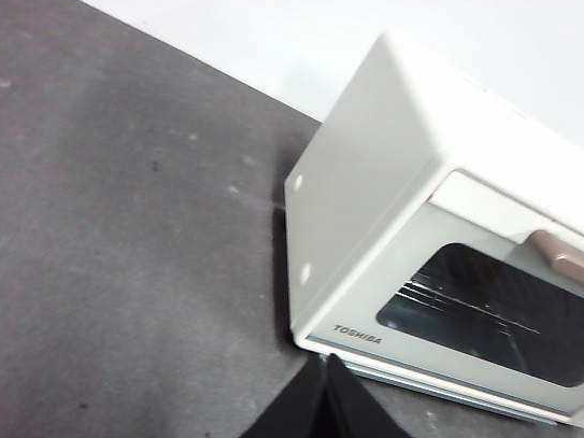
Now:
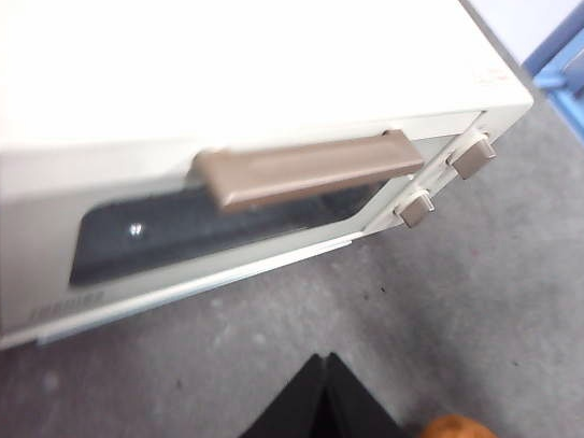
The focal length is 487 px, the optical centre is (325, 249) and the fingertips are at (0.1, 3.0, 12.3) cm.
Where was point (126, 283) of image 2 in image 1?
[399, 343]
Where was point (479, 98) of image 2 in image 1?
out of view
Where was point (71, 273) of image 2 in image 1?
[385, 304]
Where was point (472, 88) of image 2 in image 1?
out of view
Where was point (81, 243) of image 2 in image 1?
[416, 274]
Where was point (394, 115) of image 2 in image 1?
out of view
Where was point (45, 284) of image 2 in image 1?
[369, 301]
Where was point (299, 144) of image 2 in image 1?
out of view
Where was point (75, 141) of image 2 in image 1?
[493, 179]
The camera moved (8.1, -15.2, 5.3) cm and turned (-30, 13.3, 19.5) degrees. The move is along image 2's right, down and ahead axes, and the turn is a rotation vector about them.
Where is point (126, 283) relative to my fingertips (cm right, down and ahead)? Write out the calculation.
Match in image 1: (399, 343)
Lens distortion: small
Without the rotation = (399, 343) rotated by (30, -13.3, -19.5) degrees = (268, 73)
Disparity in y = 73 - 283 = -210 px
Pixels from centre = 73 - 249 = -176 px
Depth = (focal length × move down - pixels from centre × move ahead) / disparity = (487 × (-15.2) - (-176) × 5.3) / (-210) = (-7402.4 - (-932.8)) / (-210) = -6469.6 / (-210) = 30.8 cm
Right of the camera = (x - centre x) × depth / focal length = (126 - 325) × 30.8 / 487 = -12.6 cm
Down from the camera = (y - centre y) × depth / focal length = (283 - 249) × 30.8 / 487 = 2.2 cm
From the fingertips = (right, down, depth) - fingertips = (-12.6, 2.2, 30.8) - (0.1, 3.0, 12.3) = (-12.7, -0.8, 18.5) cm
Between the fingers? no
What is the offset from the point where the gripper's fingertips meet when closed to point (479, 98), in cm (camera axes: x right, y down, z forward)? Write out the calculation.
Match in image 1: out of view, so can't triangulate
Depth by eye ≈ 33.2 cm
Right of the camera = (x - centre x) × depth / focal length = (479 - 325) × 33.2 / 487 = 10.5 cm
Down from the camera = (y - centre y) × depth / focal length = (98 - 249) × 33.2 / 487 = -10.3 cm
From the fingertips = (right, down, depth) - fingertips = (10.5, -10.3, 33.2) - (0.1, 3.0, 12.3) = (10.4, -13.3, 20.9) cm
Between the fingers? no
